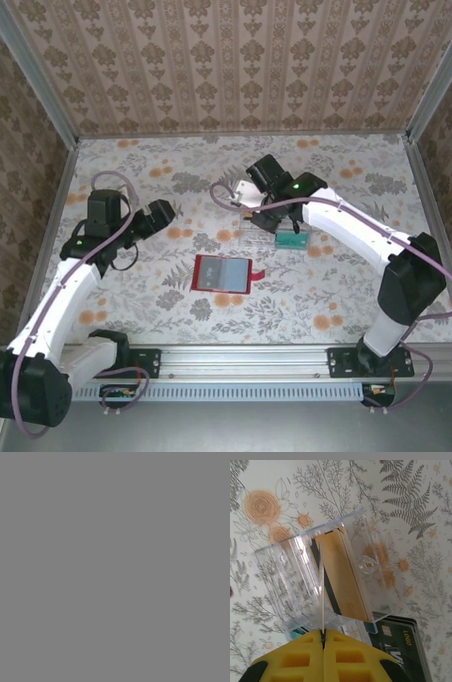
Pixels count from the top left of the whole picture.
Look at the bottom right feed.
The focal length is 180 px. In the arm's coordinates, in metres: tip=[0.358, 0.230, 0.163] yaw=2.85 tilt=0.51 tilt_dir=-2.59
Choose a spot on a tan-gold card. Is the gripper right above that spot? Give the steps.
Tan-gold card: pixel (344, 576)
Spot straight below the gripper: (281, 591)
Gap right in the image ≈ 0.043 m
Gap up in the image ≈ 0.026 m
Image right, in the arm's axes = (cos(yaw), sin(yaw)) = (cos(2.85), sin(2.85)) = (-0.958, 0.287)
Image up, in the arm's axes = (-sin(yaw), cos(yaw)) = (-0.287, -0.958)
Move = gap right × image right + gap up × image up = 0.043 × (-0.958, 0.287) + 0.026 × (-0.287, -0.958) = (-0.049, -0.013) m
Goal = tip + move = (0.358, 0.230) + (-0.049, -0.013) = (0.309, 0.217) m
Length of the move = √((-0.049)² + (-0.013)²) = 0.051 m
Lined up (within 0.02 m)? 0.051 ≥ 0.02, so no
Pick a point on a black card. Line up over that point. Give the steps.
Black card: pixel (398, 637)
Spot straight below the gripper: (281, 591)
Gap right in the image ≈ 0.091 m
Gap up in the image ≈ -0.032 m
Image right, in the arm's axes = (cos(yaw), sin(yaw)) = (cos(2.85), sin(2.85)) = (-0.958, 0.287)
Image up, in the arm's axes = (-sin(yaw), cos(yaw)) = (-0.287, -0.958)
Move = gap right × image right + gap up × image up = 0.091 × (-0.958, 0.287) + (-0.032) × (-0.287, -0.958) = (-0.078, 0.057) m
Goal = tip + move = (0.358, 0.230) + (-0.078, 0.057) = (0.280, 0.287) m
Length of the move = √((-0.078)² + 0.057²) = 0.097 m
Lined up to begin with (within 0.02 m)? 0.097 ≥ 0.02, so no
